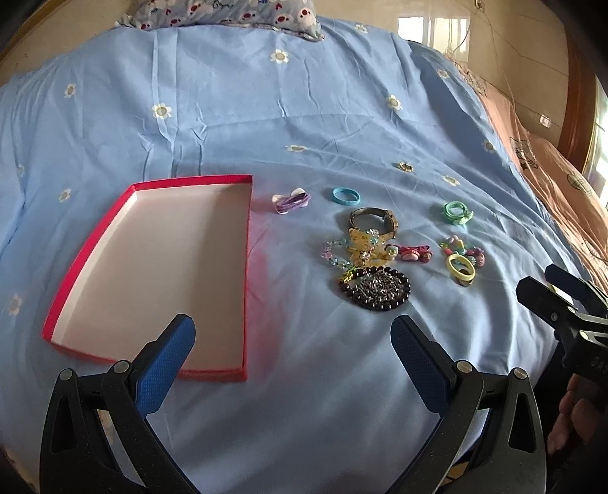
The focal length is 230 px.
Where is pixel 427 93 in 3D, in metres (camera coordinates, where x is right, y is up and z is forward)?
(0.424, 0.495, 0.525)

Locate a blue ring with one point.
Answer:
(346, 195)

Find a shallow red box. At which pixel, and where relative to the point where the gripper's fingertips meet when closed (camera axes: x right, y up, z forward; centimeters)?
[152, 266], offset (-15.5, 1.7, 9.4)

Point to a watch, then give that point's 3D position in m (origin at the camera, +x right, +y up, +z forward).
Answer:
[375, 222], at (0.106, 0.036, 0.290)

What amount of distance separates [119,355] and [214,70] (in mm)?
585

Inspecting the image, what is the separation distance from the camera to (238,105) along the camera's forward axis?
0.46m

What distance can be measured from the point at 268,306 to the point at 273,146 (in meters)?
0.36

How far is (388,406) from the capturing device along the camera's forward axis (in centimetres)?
12.6

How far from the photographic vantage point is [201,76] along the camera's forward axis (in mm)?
409

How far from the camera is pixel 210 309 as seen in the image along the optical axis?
193 millimetres

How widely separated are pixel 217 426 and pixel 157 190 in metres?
0.34

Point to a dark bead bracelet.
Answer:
(376, 291)

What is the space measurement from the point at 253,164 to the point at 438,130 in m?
0.54

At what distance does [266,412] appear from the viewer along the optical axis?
12.9cm

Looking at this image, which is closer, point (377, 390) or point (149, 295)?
point (377, 390)

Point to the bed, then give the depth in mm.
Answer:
(266, 113), 475 mm

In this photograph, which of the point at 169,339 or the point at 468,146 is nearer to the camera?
the point at 169,339

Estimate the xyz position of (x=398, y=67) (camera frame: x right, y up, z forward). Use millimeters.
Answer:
(320, 555, 497)

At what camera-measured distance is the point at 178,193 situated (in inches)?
12.90

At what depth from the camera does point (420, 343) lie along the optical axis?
3.03 inches

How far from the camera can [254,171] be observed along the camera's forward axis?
0.37 meters

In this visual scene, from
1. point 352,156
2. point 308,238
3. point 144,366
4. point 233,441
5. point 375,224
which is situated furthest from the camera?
point 352,156

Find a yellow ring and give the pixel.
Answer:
(461, 265)
